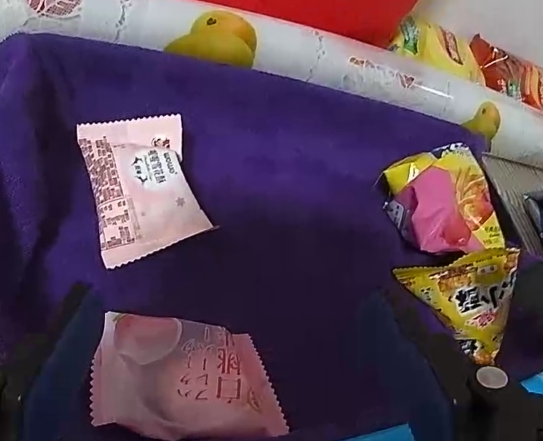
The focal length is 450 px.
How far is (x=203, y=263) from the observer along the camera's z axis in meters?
0.206

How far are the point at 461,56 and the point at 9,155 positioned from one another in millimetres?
429

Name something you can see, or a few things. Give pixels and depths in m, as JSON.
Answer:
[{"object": "purple towel", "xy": [302, 176], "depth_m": 0.270}]

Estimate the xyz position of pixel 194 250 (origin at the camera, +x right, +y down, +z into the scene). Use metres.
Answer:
(-0.036, 0.014, 0.208)

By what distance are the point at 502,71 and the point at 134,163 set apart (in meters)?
0.452

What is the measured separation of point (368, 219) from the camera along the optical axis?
0.896 feet

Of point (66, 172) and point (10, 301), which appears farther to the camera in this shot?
point (66, 172)

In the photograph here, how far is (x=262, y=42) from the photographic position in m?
0.247

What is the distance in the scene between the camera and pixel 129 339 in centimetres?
15.0

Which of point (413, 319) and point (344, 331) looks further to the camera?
point (344, 331)

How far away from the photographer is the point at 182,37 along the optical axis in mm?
228

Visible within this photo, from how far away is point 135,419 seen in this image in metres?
0.132

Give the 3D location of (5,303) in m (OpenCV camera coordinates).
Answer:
(-0.090, 0.031, 0.132)

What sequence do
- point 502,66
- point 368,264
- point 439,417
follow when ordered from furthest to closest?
1. point 502,66
2. point 368,264
3. point 439,417

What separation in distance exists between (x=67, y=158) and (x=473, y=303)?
22.5 cm

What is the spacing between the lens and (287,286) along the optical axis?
0.722 ft

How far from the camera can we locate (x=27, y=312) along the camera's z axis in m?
0.147

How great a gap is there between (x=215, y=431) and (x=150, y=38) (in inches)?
7.75
